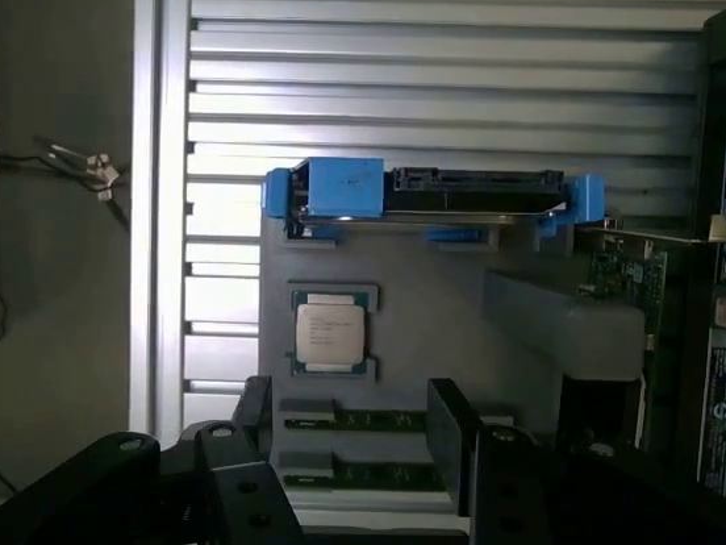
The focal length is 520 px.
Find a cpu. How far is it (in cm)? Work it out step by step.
Position in the image: (330, 332)
Opposite edges: (296, 337), (365, 339)
Apparent size = sqrt((365 - 296)^2 + (339 - 337)^2) = 69 px
True size ≈ 4.2 cm
Distance = focal length * true size / apparent size = 520 * 4.2 / 69 = 31.7 cm
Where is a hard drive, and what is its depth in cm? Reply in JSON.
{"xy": [412, 195], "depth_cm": 18.4}
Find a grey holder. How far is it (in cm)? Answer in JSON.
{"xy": [439, 321], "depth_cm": 33.4}
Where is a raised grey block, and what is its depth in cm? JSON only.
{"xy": [559, 321], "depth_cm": 20.7}
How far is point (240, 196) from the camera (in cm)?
34.2
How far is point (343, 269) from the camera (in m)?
0.33
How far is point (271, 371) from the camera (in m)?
0.34
